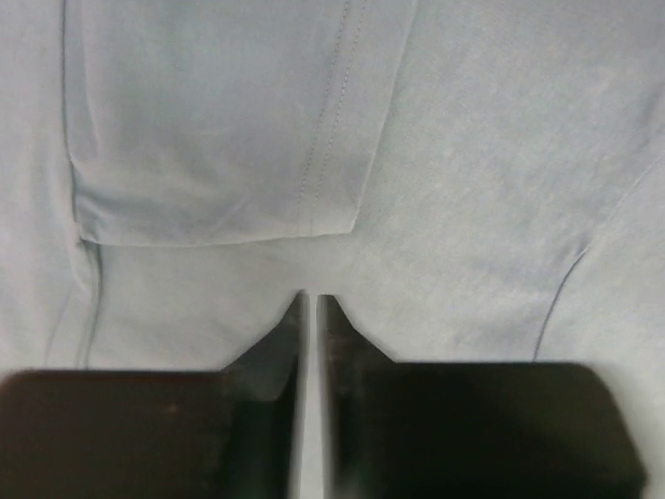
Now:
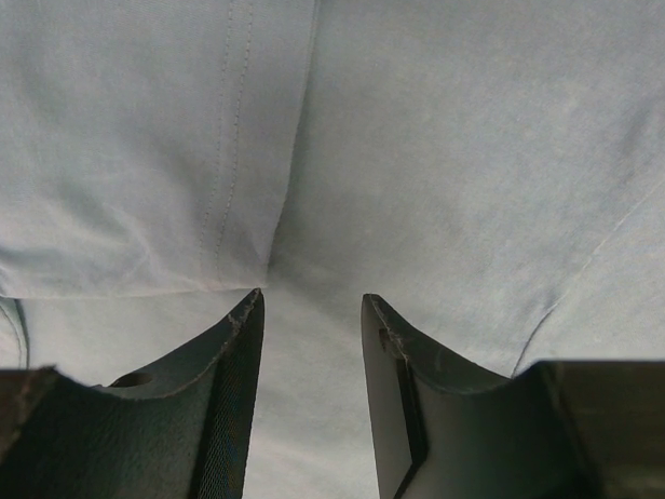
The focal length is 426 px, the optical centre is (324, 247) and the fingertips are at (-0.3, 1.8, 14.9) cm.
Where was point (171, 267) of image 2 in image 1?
[268, 212]
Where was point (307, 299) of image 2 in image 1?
[379, 247]
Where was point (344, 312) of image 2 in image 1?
[410, 259]
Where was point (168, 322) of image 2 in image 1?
[246, 272]
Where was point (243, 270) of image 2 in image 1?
[336, 214]
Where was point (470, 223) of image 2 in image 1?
[522, 178]
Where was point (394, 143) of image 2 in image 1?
[467, 111]
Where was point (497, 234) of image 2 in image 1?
[542, 189]
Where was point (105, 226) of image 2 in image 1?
[205, 176]
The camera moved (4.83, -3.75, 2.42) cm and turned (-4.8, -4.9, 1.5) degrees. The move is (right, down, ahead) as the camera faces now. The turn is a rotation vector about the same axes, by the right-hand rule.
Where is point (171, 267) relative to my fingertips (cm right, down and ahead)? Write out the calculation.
In image 1: (268, 212)
Lens distortion: small
Without the rotation = (268, 212) rotated by (4.8, 4.9, -1.5) degrees = (303, 177)
Shift in x = 303 − 171 = 132 px
Pixels from centre = 303 − 324 = -21 px
Depth = (focal length × move right − pixels from centre × move ahead) ÷ shift = (426 × 4.83 − (-21) × 2.42) ÷ 132 = (2057.58 − (-50.82)) ÷ 132 = 2108.4 ÷ 132 = 16.0 cm
Right of the camera = (x − centre x) × depth ÷ focal length = (171 − 324) × 16.0 ÷ 426 = -5.7 cm
Down from the camera = (y − centre y) × depth ÷ focal length = (267 − 247) × 16.0 ÷ 426 = 0.8 cm
From the fingertips = (right, down, depth) − fingertips = (-5.7, 0.8, 16.0) − (-0.3, 1.8, 14.9) = (-5.4, -1.0, 1.1) cm
Between the fingers? no
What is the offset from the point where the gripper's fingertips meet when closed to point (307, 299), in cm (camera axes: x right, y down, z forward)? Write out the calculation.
In image 1: (379, 247)
Lens distortion: small
Without the rotation = (379, 247) rotated by (4.8, 4.9, -1.5) degrees = (416, 209)
Shift in x = 416 − 307 = 109 px
Pixels from centre = 416 − 324 = 92 px
Depth = (focal length × move right − pixels from centre × move ahead) ÷ shift = (426 × 4.83 − 92 × 2.42) ÷ 109 = (2057.58 − 222.64) ÷ 109 = 1834.94 ÷ 109 = 16.8 cm
Right of the camera = (x − centre x) × depth ÷ focal length = (307 − 324) × 16.8 ÷ 426 = -0.7 cm
Down from the camera = (y − centre y) × depth ÷ focal length = (299 − 247) × 16.8 ÷ 426 = 2.1 cm
From the fingertips = (right, down, depth) − fingertips = (-0.7, 2.1, 16.8) − (-0.3, 1.8, 14.9) = (-0.4, 0.3, 1.9) cm
Between the fingers? maybe
